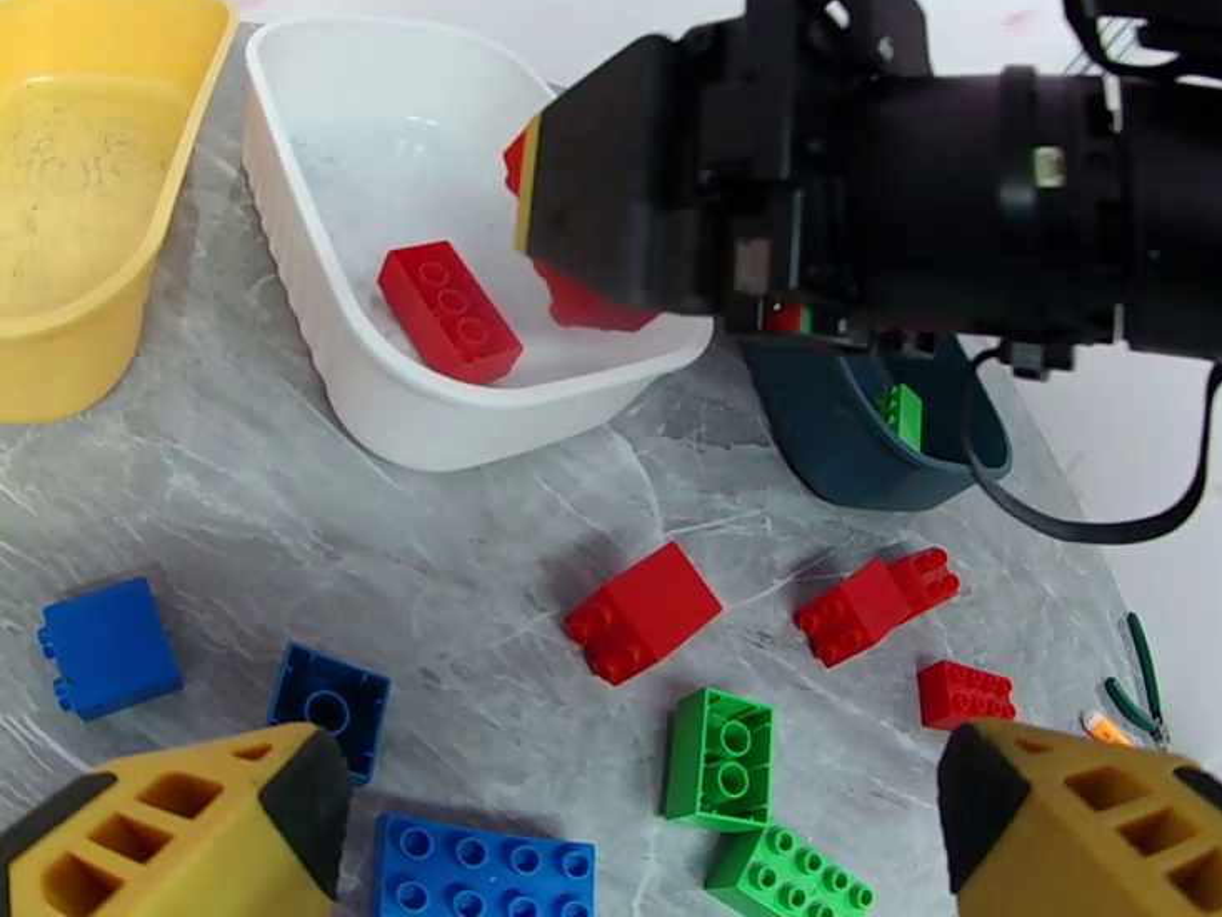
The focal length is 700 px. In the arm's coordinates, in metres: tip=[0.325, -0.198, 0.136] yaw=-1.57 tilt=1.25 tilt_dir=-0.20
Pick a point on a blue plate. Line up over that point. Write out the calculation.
Blue plate: pixel (484, 874)
Spot straight below the gripper: (445, 830)
Error right in the image ≈ 0.013 m
Error up in the image ≈ -0.011 m
Image right, in the arm's axes = (cos(yaw), sin(yaw)) = (cos(-1.57), sin(-1.57)) = (0.001, -1.000)
Image up, in the arm's axes = (-sin(yaw), cos(yaw)) = (1.000, 0.001)
Move = error right · image right + error up · image up = 0.013 · (0.001, -1.000) + (-0.011) · (1.000, 0.001) = (-0.011, -0.013) m
Target = tip + move = (0.325, -0.198) + (-0.011, -0.013) = (0.314, -0.211) m
Distance to move = √((-0.011)² + (-0.013)²) = 0.017 m
Lined up already (within 0.02 m)? 0.017 < 0.02, so yes
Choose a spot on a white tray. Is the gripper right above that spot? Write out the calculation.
White tray: pixel (417, 405)
Spot straight below the gripper: (445, 830)
Error right in the image ≈ -0.035 m
Error up in the image ≈ 0.116 m
Image right, in the arm's axes = (cos(yaw), sin(yaw)) = (cos(-1.57), sin(-1.57)) = (0.001, -1.000)
Image up, in the arm's axes = (-sin(yaw), cos(yaw)) = (1.000, 0.001)
Move = error right · image right + error up · image up = -0.035 · (0.001, -1.000) + 0.116 · (1.000, 0.001) = (0.116, 0.035) m
Target = tip + move = (0.325, -0.198) + (0.116, 0.035) = (0.441, -0.163) m
Distance to move = √(0.116² + 0.035²) = 0.121 m
Lined up (within 0.02 m)? 0.121 ≥ 0.02, so no
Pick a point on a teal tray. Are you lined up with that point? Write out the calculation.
Teal tray: pixel (859, 464)
Spot straight below the gripper: (445, 830)
Error right in the image ≈ 0.174 m
Error up in the image ≈ 0.184 m
Image right, in the arm's axes = (cos(yaw), sin(yaw)) = (cos(-1.57), sin(-1.57)) = (0.001, -1.000)
Image up, in the arm's axes = (-sin(yaw), cos(yaw)) = (1.000, 0.001)
Move = error right · image right + error up · image up = 0.174 · (0.001, -1.000) + 0.184 · (1.000, 0.001) = (0.184, -0.174) m
Target = tip + move = (0.325, -0.198) + (0.184, -0.174) = (0.509, -0.372) m
Distance to move = √(0.184² + (-0.174)²) = 0.253 m
Lined up (within 0.02 m)? 0.253 ≥ 0.02, so no
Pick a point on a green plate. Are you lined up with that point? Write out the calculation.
Green plate: pixel (784, 881)
Spot straight below the gripper: (445, 830)
Error right in the image ≈ 0.122 m
Error up in the image ≈ -0.010 m
Image right, in the arm's axes = (cos(yaw), sin(yaw)) = (cos(-1.57), sin(-1.57)) = (0.001, -1.000)
Image up, in the arm's axes = (-sin(yaw), cos(yaw)) = (1.000, 0.001)
Move = error right · image right + error up · image up = 0.122 · (0.001, -1.000) + (-0.010) · (1.000, 0.001) = (-0.010, -0.122) m
Target = tip + move = (0.325, -0.198) + (-0.010, -0.122) = (0.315, -0.320) m
Distance to move = √((-0.010)² + (-0.122)²) = 0.122 m
Lined up (within 0.02 m)? 0.122 ≥ 0.02, so no
